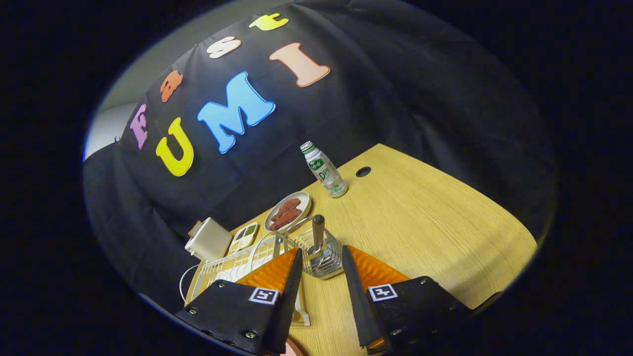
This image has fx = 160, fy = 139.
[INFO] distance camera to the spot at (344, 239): 315 millimetres
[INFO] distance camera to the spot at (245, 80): 522 millimetres
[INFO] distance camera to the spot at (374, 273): 90 millimetres
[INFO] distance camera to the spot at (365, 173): 503 millimetres
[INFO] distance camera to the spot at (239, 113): 589 millimetres
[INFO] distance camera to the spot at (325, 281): 241 millimetres
